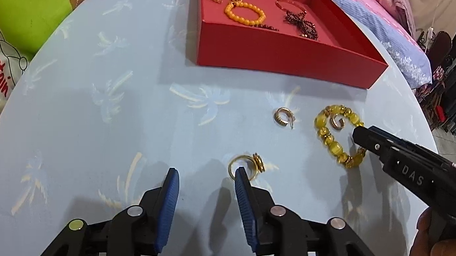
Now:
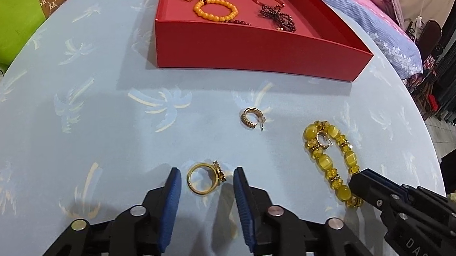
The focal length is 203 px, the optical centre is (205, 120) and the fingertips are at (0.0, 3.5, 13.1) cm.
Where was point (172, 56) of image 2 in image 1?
[211, 55]
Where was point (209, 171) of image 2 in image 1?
[249, 162]
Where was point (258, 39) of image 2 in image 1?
[286, 45]
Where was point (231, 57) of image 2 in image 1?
[265, 60]
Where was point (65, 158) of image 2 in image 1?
[105, 147]
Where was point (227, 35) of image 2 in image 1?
[259, 39]
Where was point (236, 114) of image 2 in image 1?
[269, 113]
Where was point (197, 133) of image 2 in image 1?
[235, 128]
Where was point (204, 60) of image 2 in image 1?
[241, 61]
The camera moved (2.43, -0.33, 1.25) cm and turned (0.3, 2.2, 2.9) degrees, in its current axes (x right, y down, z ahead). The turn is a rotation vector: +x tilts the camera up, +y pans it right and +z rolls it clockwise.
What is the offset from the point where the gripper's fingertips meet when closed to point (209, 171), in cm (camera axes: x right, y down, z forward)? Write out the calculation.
Same point in image 1: (249, 162)
Lens distortion: small
Without the rotation = (249, 162) rotated by (-0.3, -2.2, -2.9) degrees = (243, 161)
Disparity in x = 243 - 209 = 34 px
Pixels from centre = 243 - 205 = 38 px
Depth = (focal length * move right - pixels from centre * move ahead) / disparity = (203 * 2.43 - 38 * 1.25) / 34 = (493.29 - 47.5) / 34 = 445.79 / 34 = 13.1 cm
Right of the camera = (x - centre x) * depth / focal length = (209 - 205) * 13.1 / 203 = 0.3 cm
Down from the camera = (y - centre y) * depth / focal length = (171 - 120) * 13.1 / 203 = 3.3 cm
From the fingertips = (right, down, depth) - fingertips = (0.3, 3.3, 13.1) - (0.0, 3.5, 13.1) = (0.3, -0.2, 0.0) cm
Would closing now pinch that exact spot? yes
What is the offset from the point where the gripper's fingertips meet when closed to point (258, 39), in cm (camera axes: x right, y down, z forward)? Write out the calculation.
Same point in image 1: (286, 45)
Lens distortion: too large to triangulate
Depth ~ 15.5 cm
Right of the camera ~ 4.4 cm
Down from the camera ~ -6.7 cm
From the fingertips = (right, down, depth) - fingertips = (4.4, -6.7, 15.5) - (0.0, 3.5, 13.1) = (4.4, -10.2, 2.4) cm
Would closing now pinch that exact spot? no
